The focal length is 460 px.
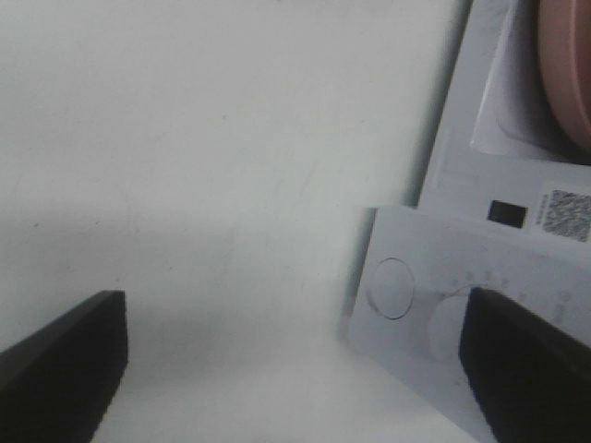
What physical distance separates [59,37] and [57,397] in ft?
0.573

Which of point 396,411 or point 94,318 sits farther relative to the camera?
point 396,411

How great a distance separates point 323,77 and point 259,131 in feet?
0.180

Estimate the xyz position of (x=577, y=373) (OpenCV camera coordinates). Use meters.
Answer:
(0.048, 0.029, 0.079)

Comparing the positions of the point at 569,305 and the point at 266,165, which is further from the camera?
the point at 266,165

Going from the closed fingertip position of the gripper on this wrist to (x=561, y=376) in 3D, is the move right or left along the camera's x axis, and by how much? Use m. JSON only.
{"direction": "right", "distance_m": 0.047}

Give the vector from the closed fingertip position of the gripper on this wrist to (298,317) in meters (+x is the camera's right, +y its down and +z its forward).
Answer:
(0.002, 0.047, 0.192)

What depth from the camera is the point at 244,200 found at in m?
0.273

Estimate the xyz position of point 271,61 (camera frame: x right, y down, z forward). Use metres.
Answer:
(-0.014, -0.081, 0.264)

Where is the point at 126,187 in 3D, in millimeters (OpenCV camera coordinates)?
(-86, -8, 236)

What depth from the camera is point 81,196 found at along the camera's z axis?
22.6 centimetres

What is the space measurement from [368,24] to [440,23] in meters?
0.063

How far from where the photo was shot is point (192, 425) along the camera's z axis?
0.286 metres

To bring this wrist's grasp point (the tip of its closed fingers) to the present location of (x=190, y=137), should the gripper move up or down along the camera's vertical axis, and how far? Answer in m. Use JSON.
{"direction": "up", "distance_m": 0.066}

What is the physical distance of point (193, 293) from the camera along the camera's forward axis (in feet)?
0.880

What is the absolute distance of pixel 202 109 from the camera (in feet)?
0.817

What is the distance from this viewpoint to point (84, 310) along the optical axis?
0.340ft

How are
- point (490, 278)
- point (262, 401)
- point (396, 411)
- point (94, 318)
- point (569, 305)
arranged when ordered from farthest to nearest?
point (396, 411), point (262, 401), point (490, 278), point (569, 305), point (94, 318)

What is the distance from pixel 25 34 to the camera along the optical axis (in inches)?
7.94

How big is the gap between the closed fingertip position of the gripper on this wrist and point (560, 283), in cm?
13.8

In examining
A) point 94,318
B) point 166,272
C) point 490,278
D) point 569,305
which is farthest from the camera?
point 166,272

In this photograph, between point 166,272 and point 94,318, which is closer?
point 94,318

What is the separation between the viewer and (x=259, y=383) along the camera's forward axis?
12.07 inches

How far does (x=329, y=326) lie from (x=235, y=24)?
20.8cm

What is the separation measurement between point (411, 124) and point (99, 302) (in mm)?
268

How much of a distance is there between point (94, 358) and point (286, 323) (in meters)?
0.216

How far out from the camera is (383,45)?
30.3 centimetres
